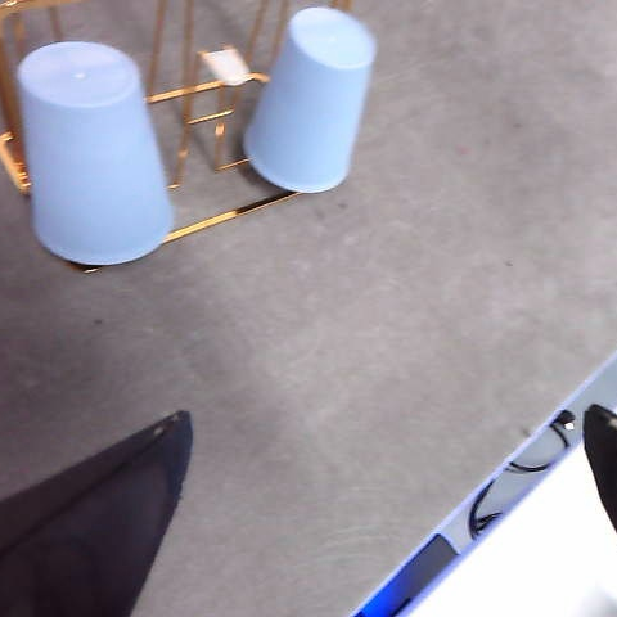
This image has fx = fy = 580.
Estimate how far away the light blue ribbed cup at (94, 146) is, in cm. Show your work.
Physical size ≈ 12.7 cm
Endpoints: (82, 42), (108, 264)
Apparent size = √((108 − 82)² + (264 − 42)²) = 224 px
Distance = focal length × physical size ÷ apparent size = 580 × 12.7 ÷ 224 = 32.9 cm
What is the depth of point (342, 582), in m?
0.375
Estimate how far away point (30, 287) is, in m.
0.394
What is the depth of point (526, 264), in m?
0.556
